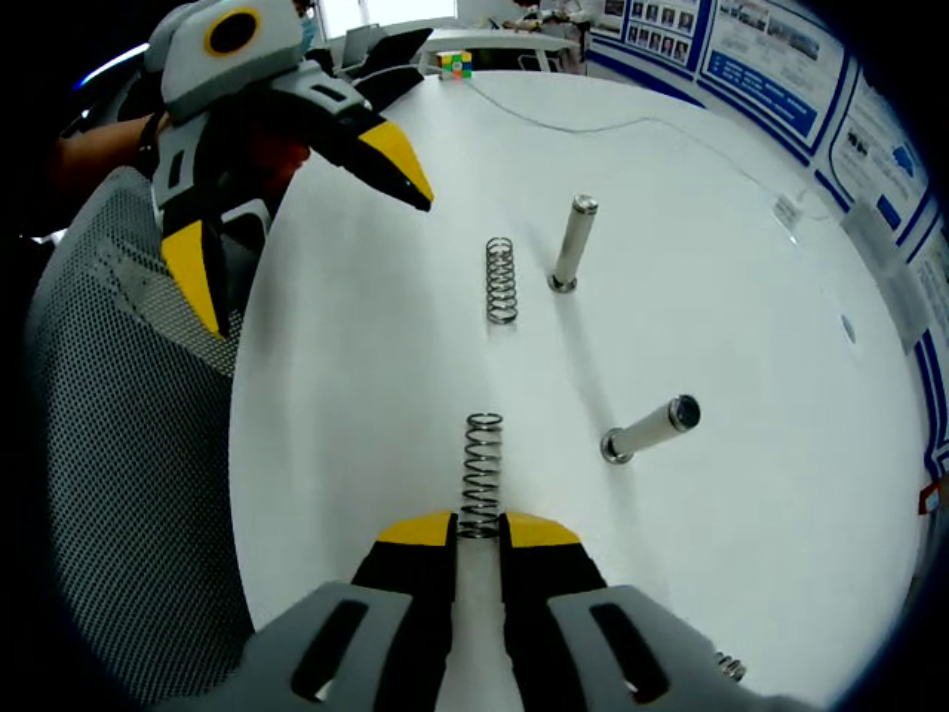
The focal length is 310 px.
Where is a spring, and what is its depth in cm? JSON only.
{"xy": [478, 475], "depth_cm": 12.6}
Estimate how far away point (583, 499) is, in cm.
12.1
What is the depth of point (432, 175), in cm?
21.8
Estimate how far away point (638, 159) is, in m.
0.242
